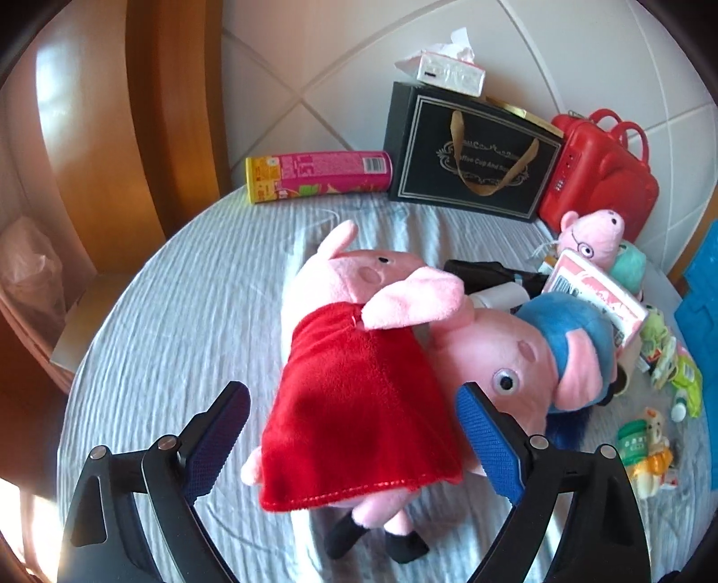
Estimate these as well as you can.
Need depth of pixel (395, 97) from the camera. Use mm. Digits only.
333
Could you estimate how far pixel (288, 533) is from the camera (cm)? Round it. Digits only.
14
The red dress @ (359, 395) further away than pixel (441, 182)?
No.
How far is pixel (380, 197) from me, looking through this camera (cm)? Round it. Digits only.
41
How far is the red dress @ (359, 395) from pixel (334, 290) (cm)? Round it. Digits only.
7
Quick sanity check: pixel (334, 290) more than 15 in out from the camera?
No.
